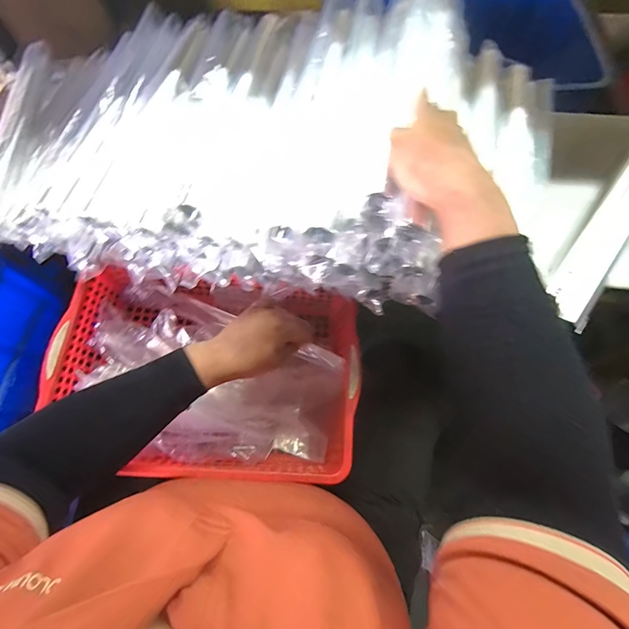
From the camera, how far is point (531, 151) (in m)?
0.442

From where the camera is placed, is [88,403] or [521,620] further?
[88,403]

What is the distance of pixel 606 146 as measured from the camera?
541 millimetres

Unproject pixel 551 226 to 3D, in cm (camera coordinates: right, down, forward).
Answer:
(29.6, -11.0, 43.3)

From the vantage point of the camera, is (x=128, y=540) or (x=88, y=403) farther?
(x=88, y=403)

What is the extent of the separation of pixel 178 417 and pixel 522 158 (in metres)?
0.552

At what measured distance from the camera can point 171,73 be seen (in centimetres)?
44.9

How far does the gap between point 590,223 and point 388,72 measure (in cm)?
31.6

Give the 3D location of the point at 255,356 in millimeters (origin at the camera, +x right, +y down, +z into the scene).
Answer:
(-66, 47, 388)

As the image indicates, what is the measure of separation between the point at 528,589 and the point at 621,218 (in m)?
0.473

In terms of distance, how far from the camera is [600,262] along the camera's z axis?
1.377 feet

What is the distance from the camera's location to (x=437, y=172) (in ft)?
0.811

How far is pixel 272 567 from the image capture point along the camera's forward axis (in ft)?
0.716

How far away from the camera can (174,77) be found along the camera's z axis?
0.450 metres

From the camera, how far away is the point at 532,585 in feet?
0.552

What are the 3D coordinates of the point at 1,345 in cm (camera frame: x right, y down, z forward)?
(-46.4, 4.7, 51.3)

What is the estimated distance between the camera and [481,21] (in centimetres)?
94.9

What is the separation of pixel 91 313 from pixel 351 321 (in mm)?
355

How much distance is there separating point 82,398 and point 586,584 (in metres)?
0.413

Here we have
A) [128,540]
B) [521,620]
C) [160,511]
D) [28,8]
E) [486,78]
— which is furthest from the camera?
[28,8]

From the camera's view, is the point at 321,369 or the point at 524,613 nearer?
the point at 524,613

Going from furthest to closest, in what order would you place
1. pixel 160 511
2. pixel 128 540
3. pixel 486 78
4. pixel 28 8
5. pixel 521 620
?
pixel 28 8
pixel 486 78
pixel 160 511
pixel 128 540
pixel 521 620

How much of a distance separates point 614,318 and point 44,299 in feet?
3.532
